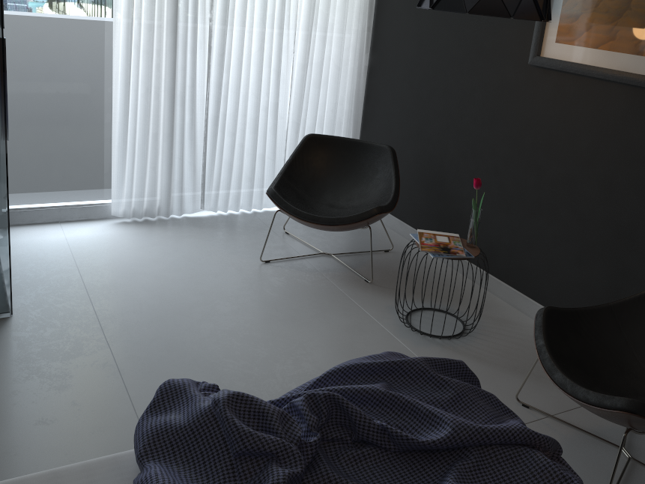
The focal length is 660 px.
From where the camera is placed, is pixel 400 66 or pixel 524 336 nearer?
pixel 524 336

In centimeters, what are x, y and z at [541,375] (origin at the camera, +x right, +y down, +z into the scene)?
(101, 61, 311)

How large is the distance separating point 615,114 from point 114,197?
9.95ft

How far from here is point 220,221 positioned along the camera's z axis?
15.0 ft

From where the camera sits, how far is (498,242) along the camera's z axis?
382 centimetres

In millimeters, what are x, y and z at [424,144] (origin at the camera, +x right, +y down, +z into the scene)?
(676, -643, 4342)

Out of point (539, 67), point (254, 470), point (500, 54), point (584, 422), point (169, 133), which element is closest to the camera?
point (254, 470)

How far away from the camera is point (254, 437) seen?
1.52 meters

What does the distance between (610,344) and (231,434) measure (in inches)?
71.3

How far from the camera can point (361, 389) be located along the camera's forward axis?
1.76 metres

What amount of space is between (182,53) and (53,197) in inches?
48.8

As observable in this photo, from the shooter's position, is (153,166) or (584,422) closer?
(584,422)

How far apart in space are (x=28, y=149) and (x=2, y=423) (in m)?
2.14

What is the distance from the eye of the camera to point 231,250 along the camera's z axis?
4.13 metres

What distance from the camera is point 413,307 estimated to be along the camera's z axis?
3.64 metres

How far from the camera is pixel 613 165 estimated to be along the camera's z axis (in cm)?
308

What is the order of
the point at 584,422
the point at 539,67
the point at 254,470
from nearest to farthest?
the point at 254,470
the point at 584,422
the point at 539,67

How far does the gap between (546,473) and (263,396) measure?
4.57ft

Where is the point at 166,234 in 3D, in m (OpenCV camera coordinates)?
(-1.00, -0.05, 4.26)

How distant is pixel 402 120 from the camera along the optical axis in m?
4.53

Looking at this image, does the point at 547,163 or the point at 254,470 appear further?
the point at 547,163

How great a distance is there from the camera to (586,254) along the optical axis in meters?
3.29

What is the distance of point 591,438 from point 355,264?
5.81 ft
